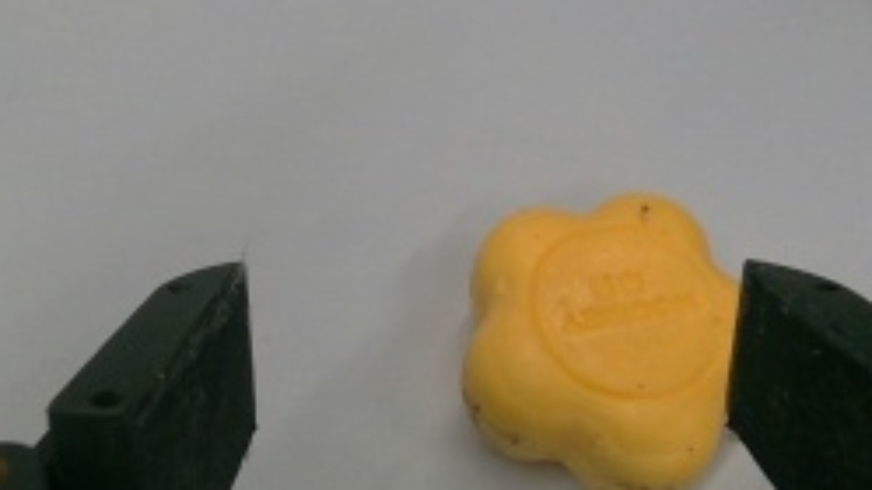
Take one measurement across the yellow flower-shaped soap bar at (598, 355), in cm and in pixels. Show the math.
Actual size ≈ 6.0 cm
Edges: (585, 485), (614, 199)
Apparent size = sqrt((614 - 585)^2 + (485 - 199)^2) = 287 px
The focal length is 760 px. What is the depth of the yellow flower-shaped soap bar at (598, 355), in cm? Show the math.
Distance from the camera = focal length * actual size / apparent size = 760 * 6.0 / 287 = 15.9 cm
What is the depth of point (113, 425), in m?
0.066
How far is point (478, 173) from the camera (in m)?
0.208
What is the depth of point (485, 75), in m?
0.226
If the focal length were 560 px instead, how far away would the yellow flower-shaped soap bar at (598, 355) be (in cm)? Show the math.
Distance from the camera = focal length * actual size / apparent size = 560 * 6.0 / 287 = 11.7 cm
